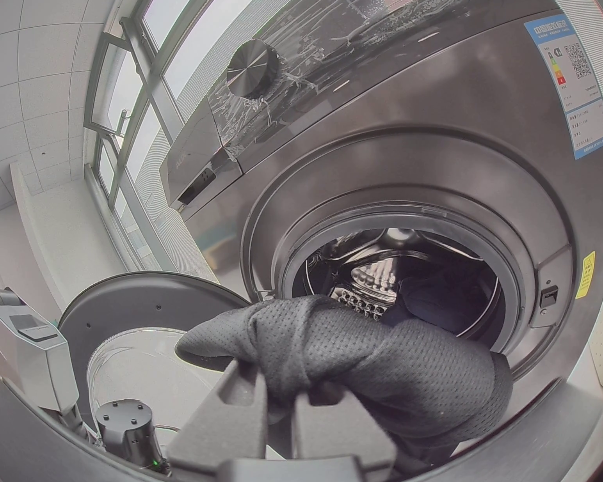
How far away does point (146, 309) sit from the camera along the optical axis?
0.784 feet

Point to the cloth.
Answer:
[360,358]

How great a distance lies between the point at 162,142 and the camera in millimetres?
1343

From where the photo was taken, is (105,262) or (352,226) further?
(105,262)

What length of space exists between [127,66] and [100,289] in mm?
2355

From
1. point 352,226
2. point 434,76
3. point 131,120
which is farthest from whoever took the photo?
point 131,120

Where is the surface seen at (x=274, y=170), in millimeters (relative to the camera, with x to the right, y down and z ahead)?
(-27, -74, 203)

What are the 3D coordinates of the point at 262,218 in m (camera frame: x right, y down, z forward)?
(-0.049, -0.029, 0.251)

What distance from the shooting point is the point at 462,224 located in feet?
0.494

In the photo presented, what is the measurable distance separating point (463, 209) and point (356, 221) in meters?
0.097

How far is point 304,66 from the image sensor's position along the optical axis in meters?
0.131

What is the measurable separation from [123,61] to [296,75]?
100.23 inches

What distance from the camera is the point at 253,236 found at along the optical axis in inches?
10.89

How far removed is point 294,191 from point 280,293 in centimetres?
16.5

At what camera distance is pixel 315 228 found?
22.3 centimetres

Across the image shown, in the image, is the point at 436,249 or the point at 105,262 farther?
the point at 105,262

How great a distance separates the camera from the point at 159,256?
7.207 feet

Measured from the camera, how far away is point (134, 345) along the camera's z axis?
22.5 cm
